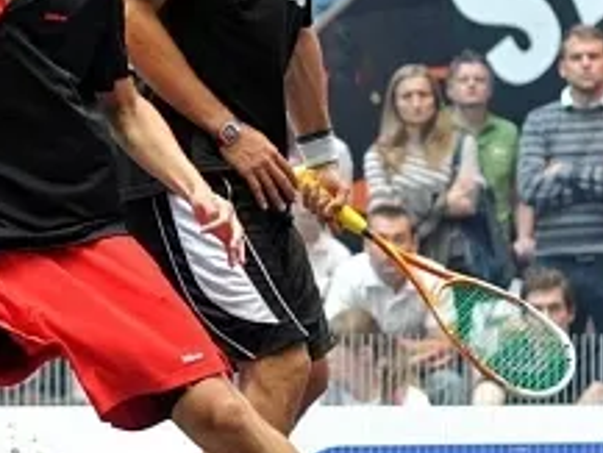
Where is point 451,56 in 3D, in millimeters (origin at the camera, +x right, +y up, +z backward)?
(475, 537, -16177)

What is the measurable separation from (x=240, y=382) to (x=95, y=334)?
127 cm

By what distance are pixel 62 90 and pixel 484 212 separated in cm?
705

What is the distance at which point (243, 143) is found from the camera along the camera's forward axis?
9472mm

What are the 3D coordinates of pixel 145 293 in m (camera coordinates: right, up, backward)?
(-0.27, -0.11, -8.75)

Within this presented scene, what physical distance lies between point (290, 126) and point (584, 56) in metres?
6.40

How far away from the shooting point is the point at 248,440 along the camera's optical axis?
8.78m

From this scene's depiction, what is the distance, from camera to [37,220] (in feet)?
28.6

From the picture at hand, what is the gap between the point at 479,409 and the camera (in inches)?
575

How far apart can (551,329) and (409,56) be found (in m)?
6.48

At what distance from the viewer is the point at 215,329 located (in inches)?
377

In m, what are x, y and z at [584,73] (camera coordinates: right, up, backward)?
(0.91, 0.49, -16.43)

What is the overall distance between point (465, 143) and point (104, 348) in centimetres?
744

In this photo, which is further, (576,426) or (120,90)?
(576,426)

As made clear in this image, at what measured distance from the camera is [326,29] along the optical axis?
53.1 feet

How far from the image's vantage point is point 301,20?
32.3 ft

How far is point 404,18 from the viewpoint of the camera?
16.3 metres

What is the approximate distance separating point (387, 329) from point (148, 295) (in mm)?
6169

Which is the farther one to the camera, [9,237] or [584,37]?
[584,37]

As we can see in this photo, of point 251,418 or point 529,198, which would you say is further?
point 529,198

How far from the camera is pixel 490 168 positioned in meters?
15.9
